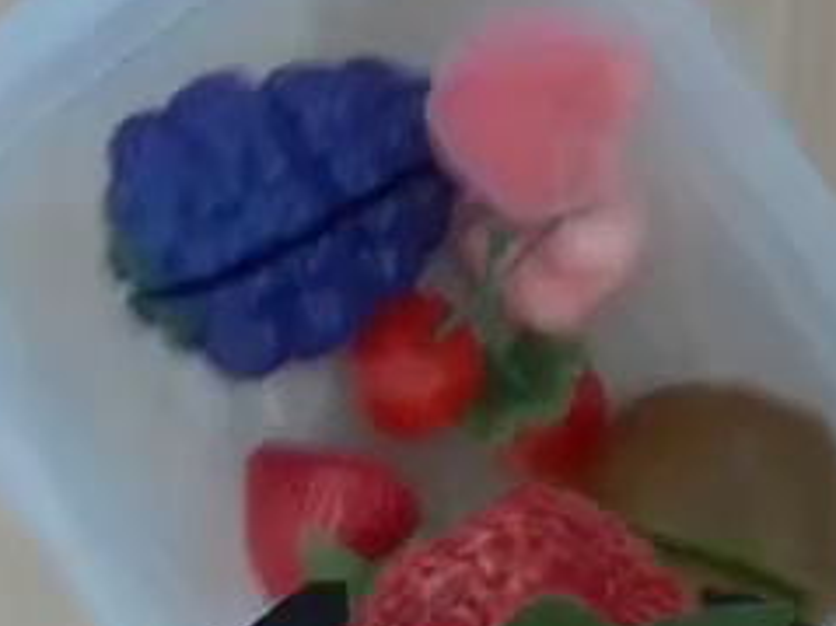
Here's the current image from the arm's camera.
distance from camera to the pink fruit at column 533, row 110 = 16.8 centimeters.
the pink fruit at column 533, row 110 - width = 3.0 centimeters.
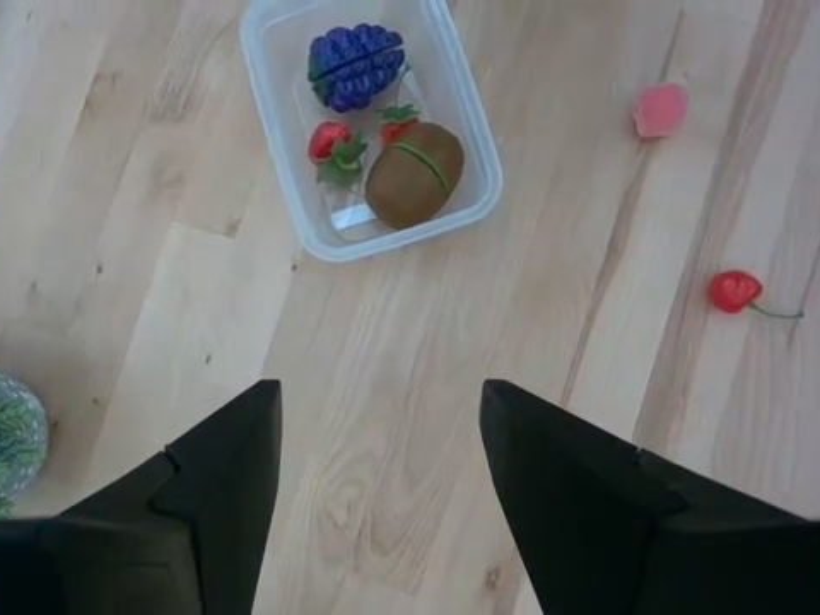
distance from camera to the brown round fruit at column 414, row 171 = 31.8 centimeters.
the brown round fruit at column 414, row 171 - width = 4.8 centimeters.
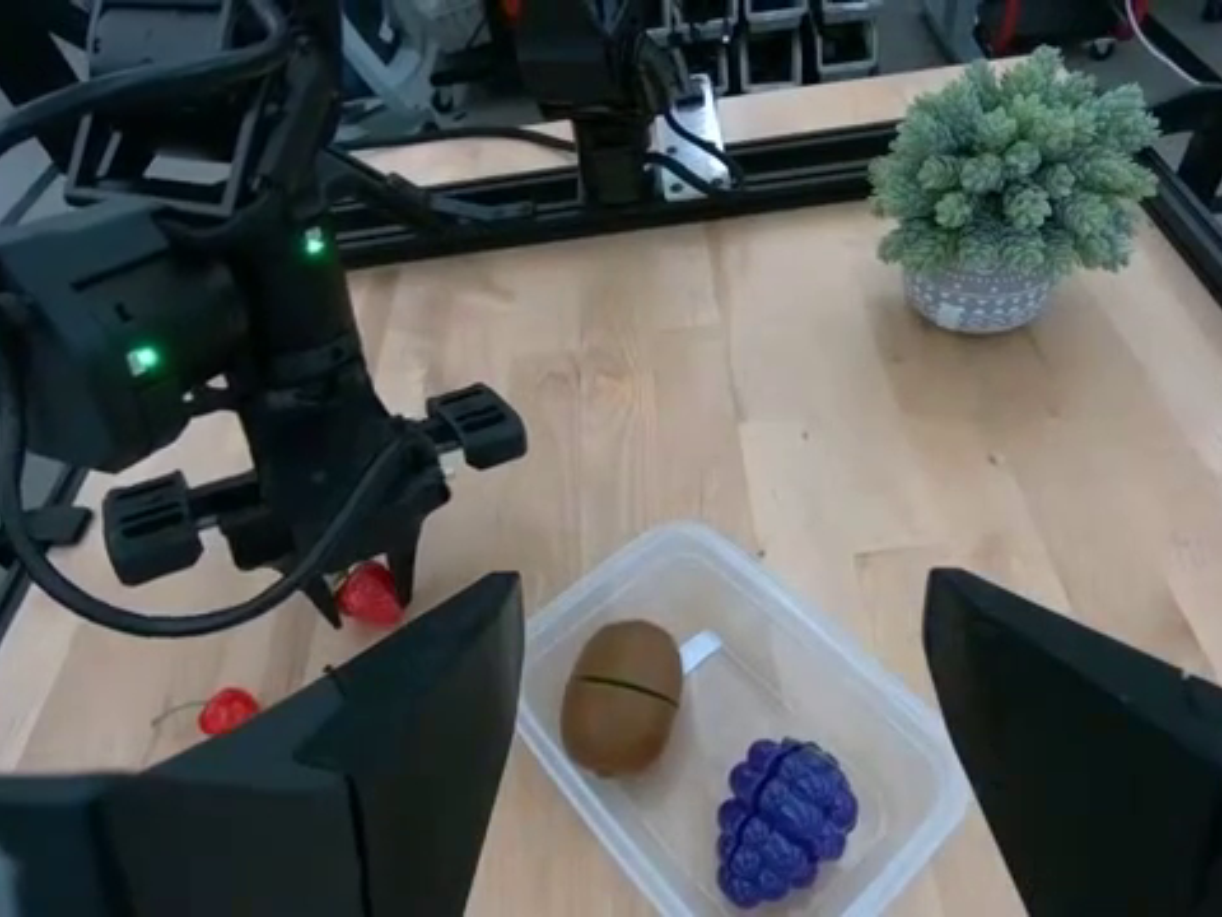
distance from camera to the brown round fruit at column 619, row 694 = 33.8 centimeters.
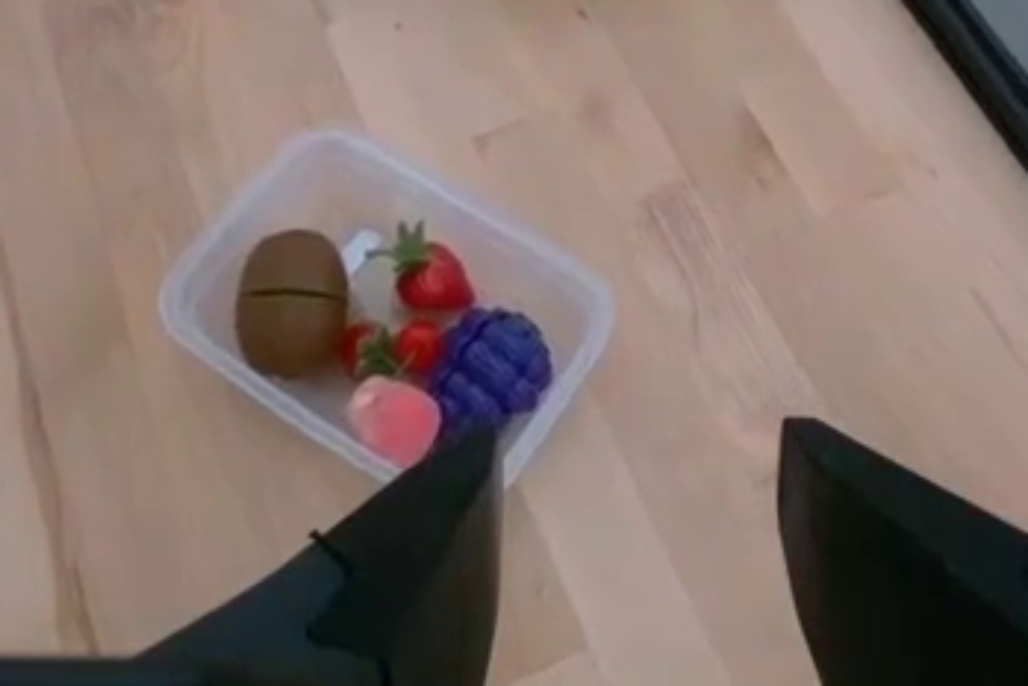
distance from camera to the brown round toy fruit at column 293, row 298 = 40.3 centimeters.
